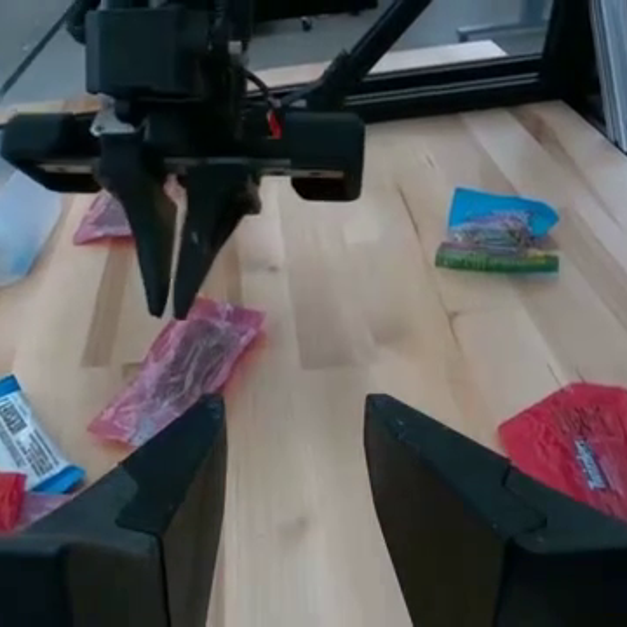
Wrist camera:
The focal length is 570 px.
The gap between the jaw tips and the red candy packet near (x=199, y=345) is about 0.226 metres.
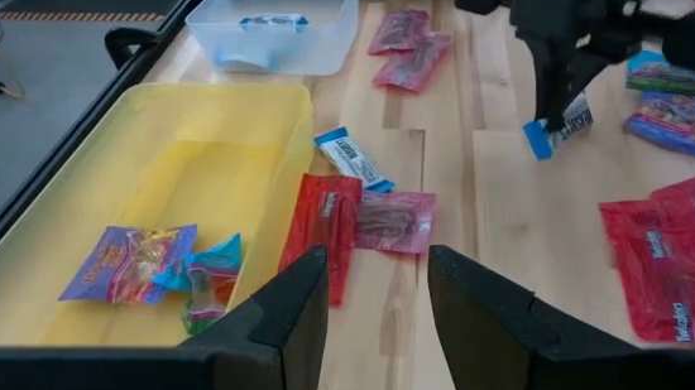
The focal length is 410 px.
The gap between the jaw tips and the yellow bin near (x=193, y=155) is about 0.345 metres.
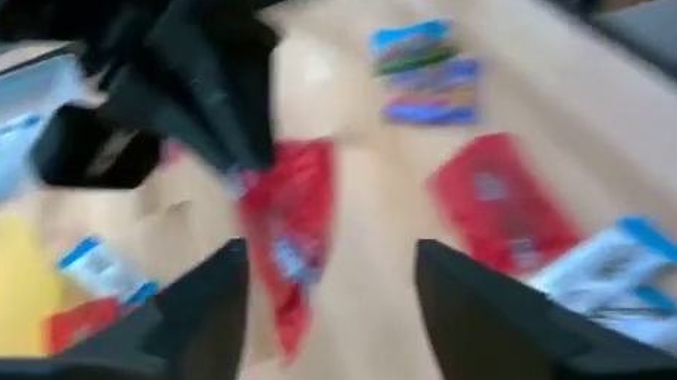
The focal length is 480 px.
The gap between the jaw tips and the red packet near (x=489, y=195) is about 0.222 metres.
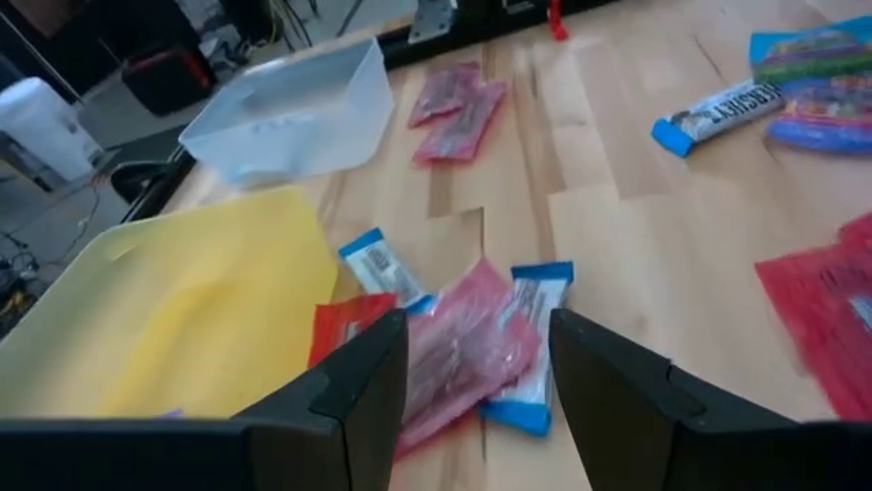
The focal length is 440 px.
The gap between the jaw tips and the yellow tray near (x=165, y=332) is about 0.311 metres.
